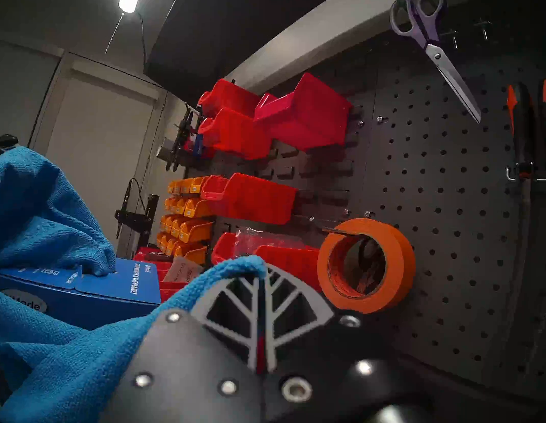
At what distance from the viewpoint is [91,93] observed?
2036mm

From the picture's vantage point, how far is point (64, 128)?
1930 millimetres

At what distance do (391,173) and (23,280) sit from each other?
45.4cm

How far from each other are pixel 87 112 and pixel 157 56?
1.785 metres

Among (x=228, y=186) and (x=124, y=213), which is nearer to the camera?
(x=228, y=186)

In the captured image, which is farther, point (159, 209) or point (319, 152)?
point (159, 209)

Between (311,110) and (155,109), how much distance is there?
2.595 meters

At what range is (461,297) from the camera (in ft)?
0.813

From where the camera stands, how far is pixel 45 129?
182.8 centimetres

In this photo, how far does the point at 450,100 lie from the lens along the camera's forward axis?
29.5 cm

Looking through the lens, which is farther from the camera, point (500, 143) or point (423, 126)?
point (423, 126)

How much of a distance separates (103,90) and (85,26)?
708 millimetres

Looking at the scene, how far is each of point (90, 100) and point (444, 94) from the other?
2778 millimetres

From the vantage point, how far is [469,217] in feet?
0.849

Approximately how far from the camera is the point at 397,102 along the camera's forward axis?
357mm

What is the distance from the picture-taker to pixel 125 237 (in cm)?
233.3

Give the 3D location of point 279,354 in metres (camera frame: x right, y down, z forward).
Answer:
(0.002, 0.039, 0.066)

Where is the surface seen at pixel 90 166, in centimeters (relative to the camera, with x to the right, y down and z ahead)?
(-171.6, -41.4, 210.7)

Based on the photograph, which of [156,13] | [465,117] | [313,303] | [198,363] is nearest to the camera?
[198,363]

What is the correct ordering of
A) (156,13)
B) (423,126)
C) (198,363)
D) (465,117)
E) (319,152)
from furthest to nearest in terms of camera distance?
(156,13), (319,152), (423,126), (465,117), (198,363)

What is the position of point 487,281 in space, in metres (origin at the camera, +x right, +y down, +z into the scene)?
(0.224, 0.074, 0.231)

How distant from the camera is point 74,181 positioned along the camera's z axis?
2.032 metres

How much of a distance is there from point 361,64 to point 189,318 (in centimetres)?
50.2
